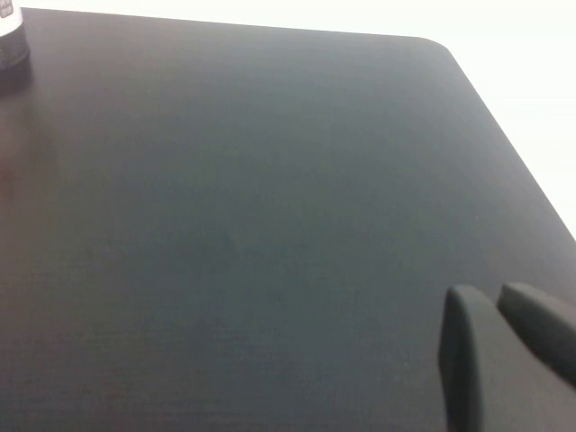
- farther item, the surface at (248, 247) vs the surface at (459, 122): the surface at (459, 122)
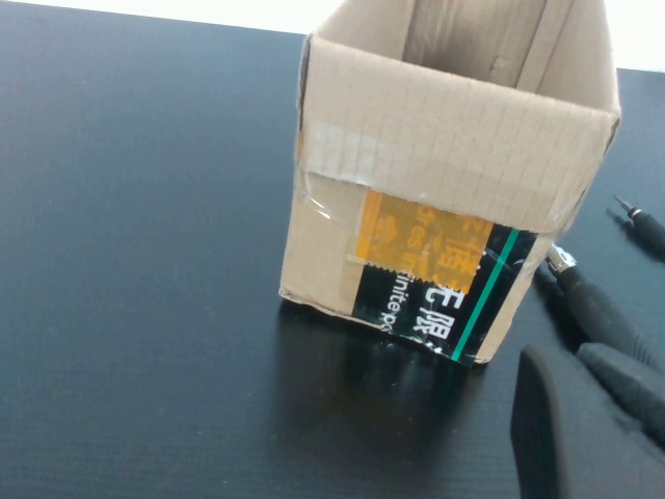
- farther item, the surface at (295, 72) vs the surface at (482, 98): the surface at (295, 72)
